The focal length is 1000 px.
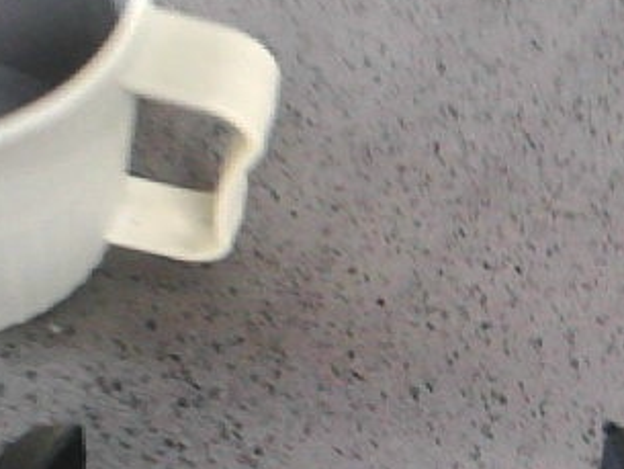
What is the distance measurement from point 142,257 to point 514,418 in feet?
0.342

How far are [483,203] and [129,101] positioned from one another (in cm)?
12.5

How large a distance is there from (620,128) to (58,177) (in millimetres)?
185

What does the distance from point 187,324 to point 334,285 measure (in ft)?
0.131

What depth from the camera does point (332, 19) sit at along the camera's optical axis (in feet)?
0.979

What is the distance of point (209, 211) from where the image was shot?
0.251 m

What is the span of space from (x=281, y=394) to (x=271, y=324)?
0.018 m

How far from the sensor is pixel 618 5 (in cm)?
32.2

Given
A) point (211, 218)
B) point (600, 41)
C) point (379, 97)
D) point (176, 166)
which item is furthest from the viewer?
point (600, 41)

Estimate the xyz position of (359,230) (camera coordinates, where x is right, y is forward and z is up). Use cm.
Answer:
(1.3, 27.1, 0.1)

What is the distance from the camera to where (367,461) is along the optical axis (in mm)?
244

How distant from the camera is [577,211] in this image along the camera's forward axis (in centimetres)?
28.8

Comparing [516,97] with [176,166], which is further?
[516,97]

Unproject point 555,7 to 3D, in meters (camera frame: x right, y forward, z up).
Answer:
(0.077, 0.317, 0.071)

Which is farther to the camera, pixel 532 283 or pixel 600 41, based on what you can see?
pixel 600 41

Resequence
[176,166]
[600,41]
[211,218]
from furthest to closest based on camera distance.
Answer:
[600,41], [176,166], [211,218]

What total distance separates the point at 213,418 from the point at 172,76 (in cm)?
9.3

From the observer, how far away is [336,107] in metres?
0.286

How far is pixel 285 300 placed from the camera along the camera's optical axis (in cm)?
25.8

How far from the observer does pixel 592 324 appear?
0.898ft

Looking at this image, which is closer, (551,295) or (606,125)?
(551,295)

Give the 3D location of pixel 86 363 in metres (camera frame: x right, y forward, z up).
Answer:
(-0.054, 0.241, -0.031)

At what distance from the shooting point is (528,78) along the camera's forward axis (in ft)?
0.997
